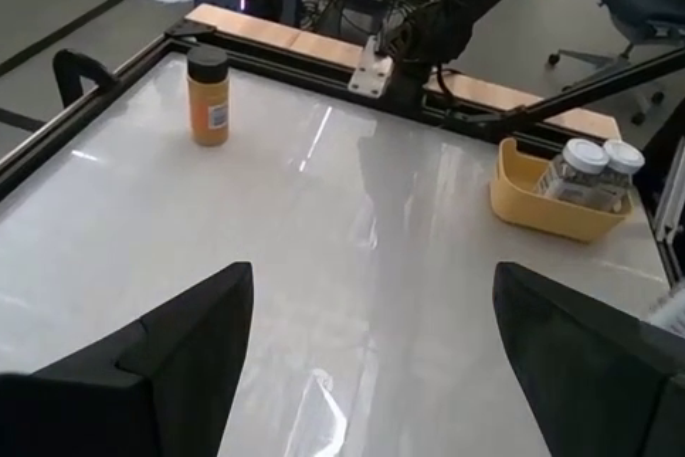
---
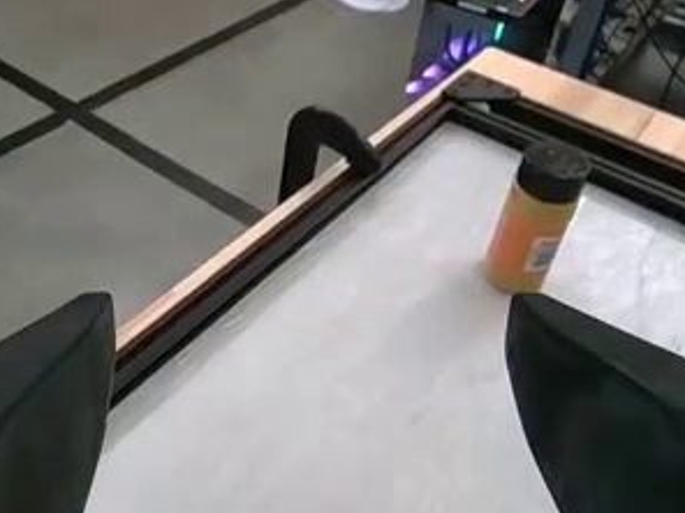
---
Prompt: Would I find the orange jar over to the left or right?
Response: Right

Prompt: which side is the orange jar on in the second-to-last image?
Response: Left

